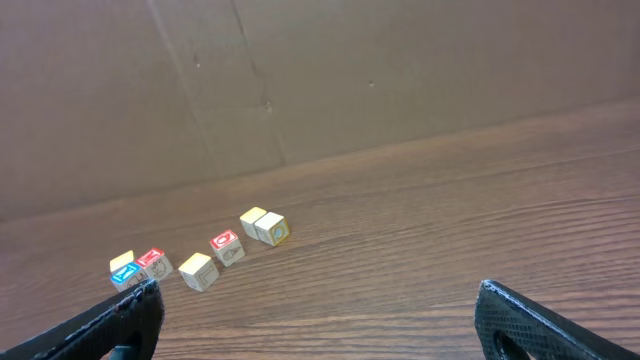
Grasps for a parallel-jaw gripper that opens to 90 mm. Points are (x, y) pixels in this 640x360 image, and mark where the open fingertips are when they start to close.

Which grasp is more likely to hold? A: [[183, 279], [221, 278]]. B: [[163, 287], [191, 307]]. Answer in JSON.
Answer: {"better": "A", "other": "misses"}

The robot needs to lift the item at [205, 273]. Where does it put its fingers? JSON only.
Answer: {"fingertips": [[181, 281], [206, 290]]}

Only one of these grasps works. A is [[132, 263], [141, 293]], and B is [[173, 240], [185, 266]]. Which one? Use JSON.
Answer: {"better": "A", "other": "misses"}

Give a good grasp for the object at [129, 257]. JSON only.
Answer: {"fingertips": [[111, 291], [177, 259]]}

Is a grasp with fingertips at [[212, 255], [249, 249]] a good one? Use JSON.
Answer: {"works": true}

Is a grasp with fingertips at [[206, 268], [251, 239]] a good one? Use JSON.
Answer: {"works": false, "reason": "blocked"}

